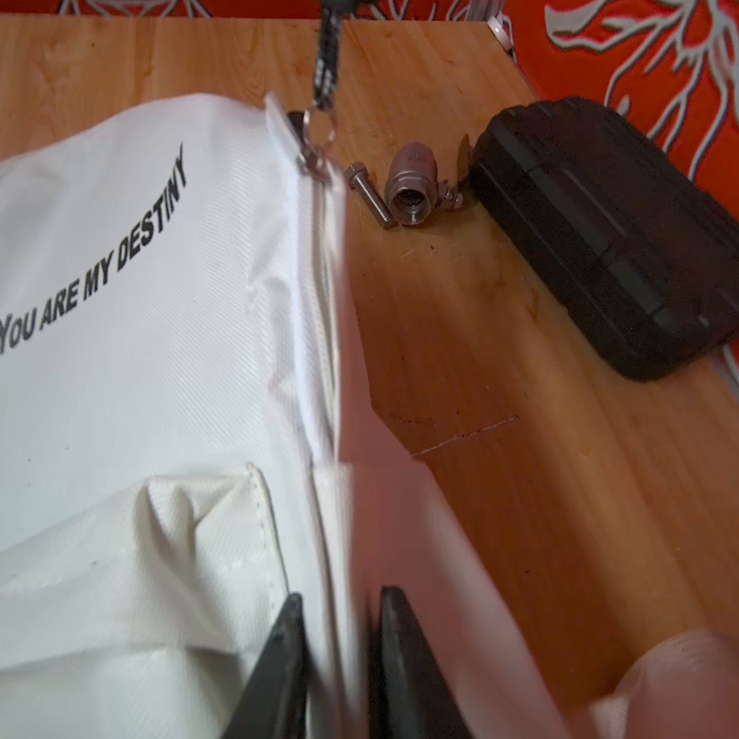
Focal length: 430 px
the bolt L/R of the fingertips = right
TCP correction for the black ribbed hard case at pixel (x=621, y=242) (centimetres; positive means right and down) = 20.7, -2.1
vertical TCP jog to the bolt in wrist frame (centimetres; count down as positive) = -4.2
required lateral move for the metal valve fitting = right
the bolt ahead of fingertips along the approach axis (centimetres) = 35.3
